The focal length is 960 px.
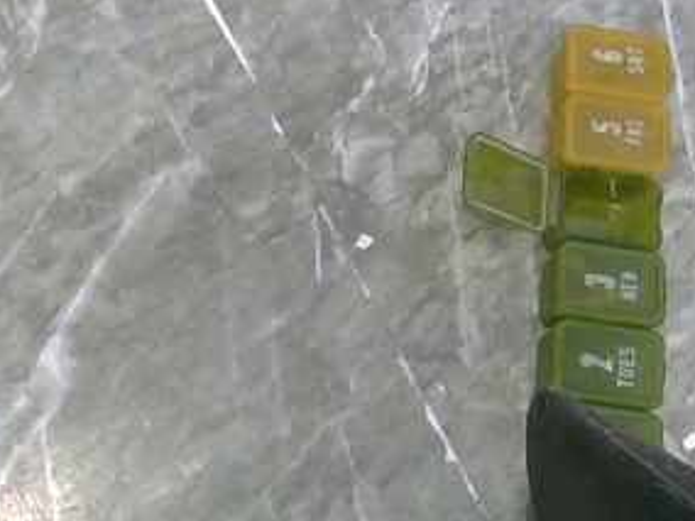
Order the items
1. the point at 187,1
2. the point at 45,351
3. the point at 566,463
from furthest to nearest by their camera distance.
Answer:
1. the point at 187,1
2. the point at 45,351
3. the point at 566,463

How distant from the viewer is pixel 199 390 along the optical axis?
33.6 centimetres

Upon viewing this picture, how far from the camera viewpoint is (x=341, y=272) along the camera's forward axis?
1.172 ft

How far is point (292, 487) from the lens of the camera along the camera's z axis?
13.03 inches

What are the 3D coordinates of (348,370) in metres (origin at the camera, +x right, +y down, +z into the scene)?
(0.000, 0.040, 0.347)

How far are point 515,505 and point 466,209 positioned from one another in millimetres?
112

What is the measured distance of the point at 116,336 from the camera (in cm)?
33.6

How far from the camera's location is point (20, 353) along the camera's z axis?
32.9 cm

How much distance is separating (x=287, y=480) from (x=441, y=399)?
0.208ft

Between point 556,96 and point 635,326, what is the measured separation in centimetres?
9.6

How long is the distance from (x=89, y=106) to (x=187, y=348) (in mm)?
101

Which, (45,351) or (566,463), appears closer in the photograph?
(566,463)

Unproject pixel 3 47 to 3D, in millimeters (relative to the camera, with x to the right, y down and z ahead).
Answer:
(-132, -81, 361)

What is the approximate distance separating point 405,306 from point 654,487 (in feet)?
0.84

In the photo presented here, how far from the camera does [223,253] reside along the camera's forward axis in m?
0.35

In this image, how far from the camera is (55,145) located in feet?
1.16

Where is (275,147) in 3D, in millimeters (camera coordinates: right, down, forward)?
(-28, -43, 368)

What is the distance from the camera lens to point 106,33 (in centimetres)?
37.0

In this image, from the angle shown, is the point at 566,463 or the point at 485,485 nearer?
the point at 566,463

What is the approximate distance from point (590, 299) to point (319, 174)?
0.11m

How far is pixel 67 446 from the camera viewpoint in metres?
0.32

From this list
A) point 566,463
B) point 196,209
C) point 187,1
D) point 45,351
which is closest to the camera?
point 566,463

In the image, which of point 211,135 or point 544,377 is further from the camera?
point 211,135
